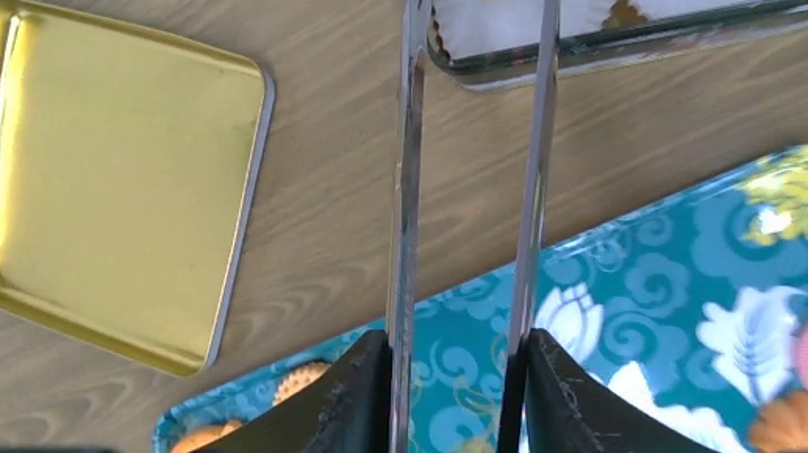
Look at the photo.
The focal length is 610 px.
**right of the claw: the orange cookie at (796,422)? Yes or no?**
yes

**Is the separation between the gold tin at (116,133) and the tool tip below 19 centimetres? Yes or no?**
no

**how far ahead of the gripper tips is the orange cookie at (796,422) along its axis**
about 3.8 centimetres

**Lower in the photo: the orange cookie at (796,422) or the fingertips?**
the orange cookie at (796,422)

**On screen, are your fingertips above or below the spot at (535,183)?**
below

